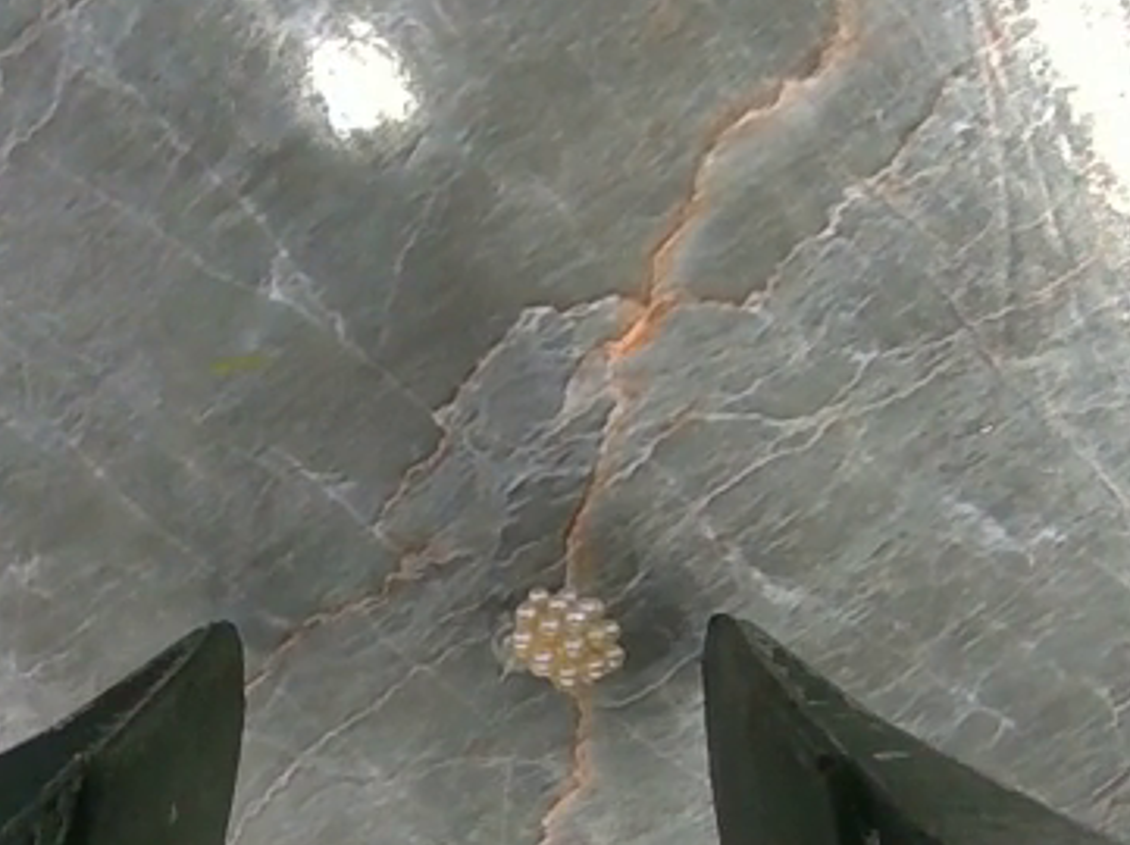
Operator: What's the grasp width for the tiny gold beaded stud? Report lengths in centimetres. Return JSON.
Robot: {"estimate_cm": 1.3}
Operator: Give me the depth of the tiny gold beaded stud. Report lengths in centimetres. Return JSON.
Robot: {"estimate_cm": 14.5}
